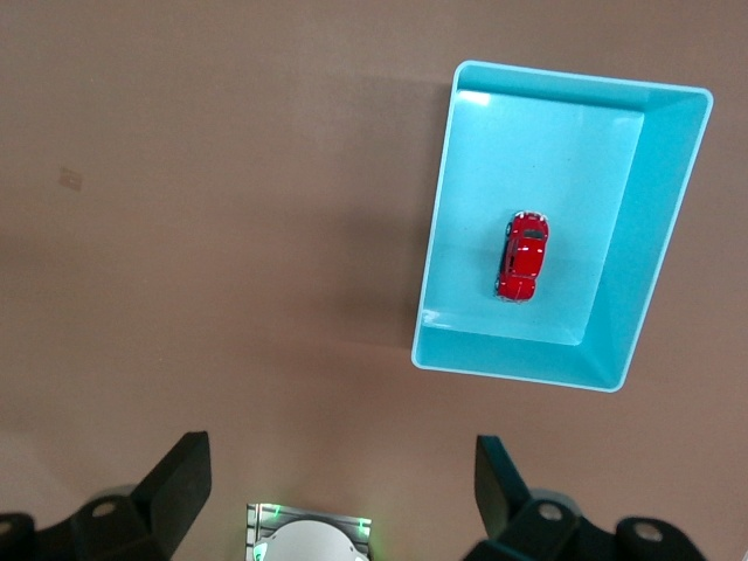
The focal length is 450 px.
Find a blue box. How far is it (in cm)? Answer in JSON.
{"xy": [593, 152], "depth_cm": 52.9}
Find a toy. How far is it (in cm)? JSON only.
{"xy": [523, 256], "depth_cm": 52.7}
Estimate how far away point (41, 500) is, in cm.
72.6
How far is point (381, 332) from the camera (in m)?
0.608
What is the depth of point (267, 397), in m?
0.648
